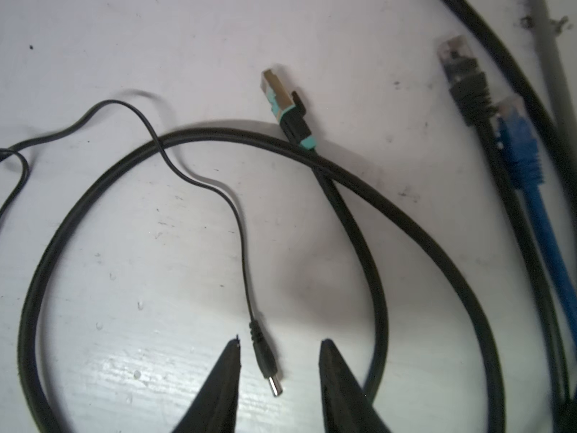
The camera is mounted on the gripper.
**From this vantage point, how far off is the teal plug at (282, 99)? Roughly is fine. Tell me briefly.**
Looks like 12 cm.

**i need the depth for pixel (183, 383)
Roughly is fine. Tell me briefly.**
13 cm or so.

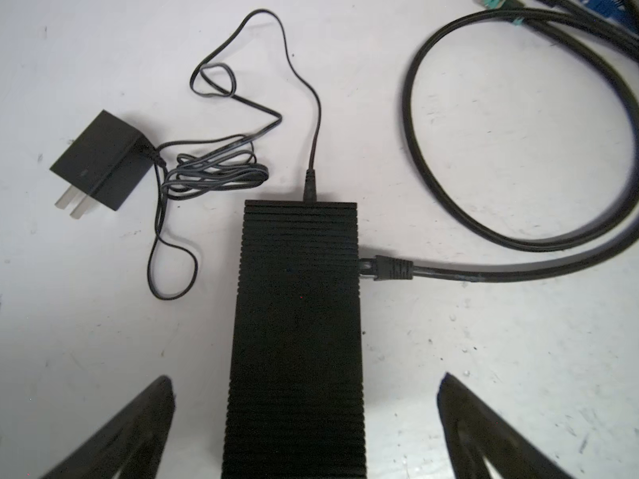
**From this vantage point, how far off is the black power adapter at (100, 160)? Roughly is fine. Tell me briefly.**
Looks like 16 cm.

**i need the depth for the black ribbed switch at (296, 332)
Roughly is fine. Tell me briefly.**
14 cm or so.

